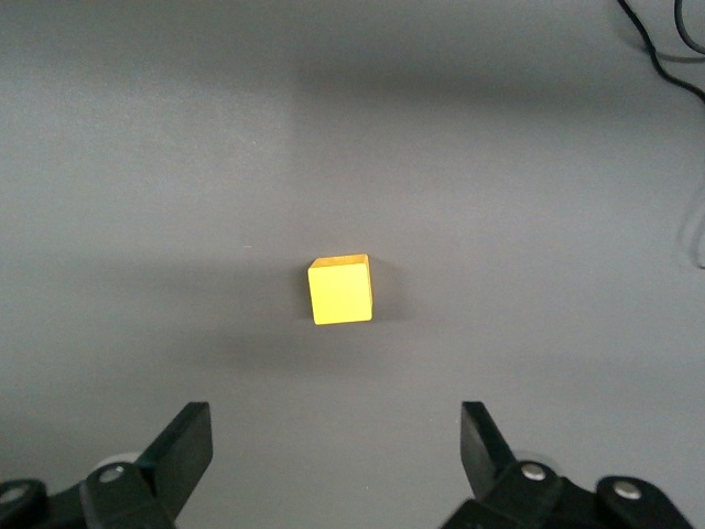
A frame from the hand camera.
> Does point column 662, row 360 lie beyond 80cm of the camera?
No
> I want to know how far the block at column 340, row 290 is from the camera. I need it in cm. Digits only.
35.9
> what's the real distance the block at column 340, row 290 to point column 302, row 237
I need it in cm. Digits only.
7.5
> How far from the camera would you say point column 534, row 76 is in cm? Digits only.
37.1
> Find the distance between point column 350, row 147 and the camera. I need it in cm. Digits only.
38.7
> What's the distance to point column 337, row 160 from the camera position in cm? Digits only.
39.0
